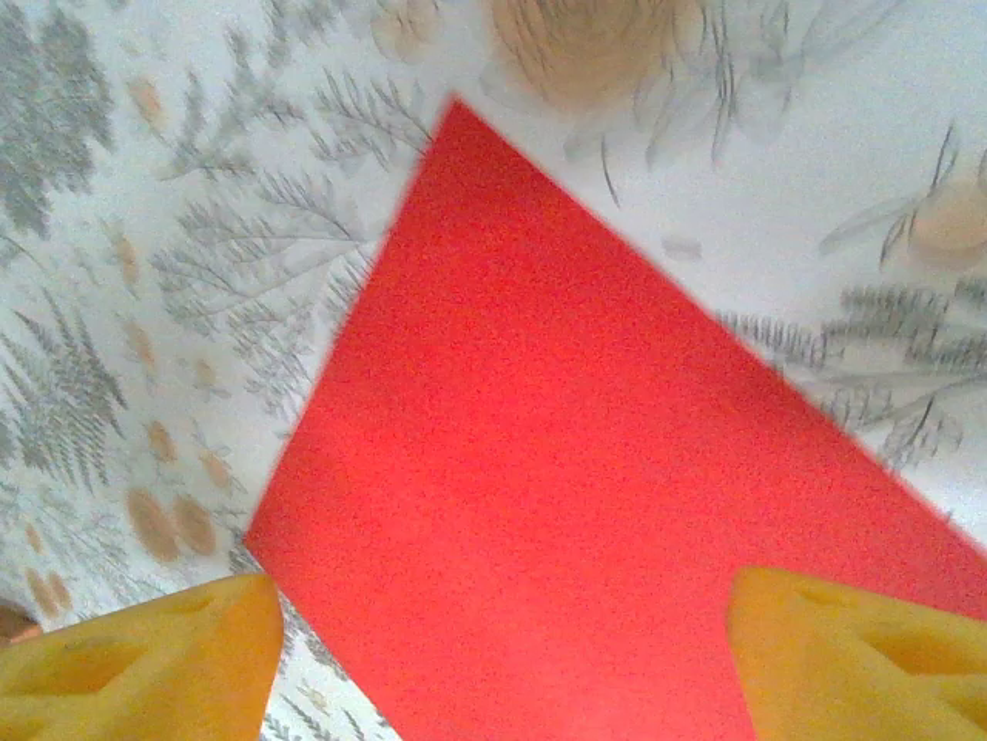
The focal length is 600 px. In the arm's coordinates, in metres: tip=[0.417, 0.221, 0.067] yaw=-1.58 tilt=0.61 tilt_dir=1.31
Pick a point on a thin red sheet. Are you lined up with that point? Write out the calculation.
Thin red sheet: at (540, 462)
Going straight down, the gripper lands at: (636, 466)
Error right in the picture ≈ -0.025 m
Error up in the picture ≈ -0.005 m
Picture right, in the arm's axes = (cos(yaw), sin(yaw)) = (cos(-1.58), sin(-1.58)) = (-0.009, -1.000)
Picture up, in the arm's axes = (-sin(yaw), cos(yaw)) = (1.000, -0.009)
Move = error right × picture right + error up × picture up = -0.025 × (-0.009, -1.000) + (-0.005) × (1.000, -0.009) = (-0.005, 0.025) m
Goal = tip + move = (0.417, 0.221) + (-0.005, 0.025) = (0.412, 0.246) m
Length of the move = √((-0.005)² + 0.025²) = 0.025 m
Lined up (within 0.02 m)? 0.025 ≥ 0.02, so no
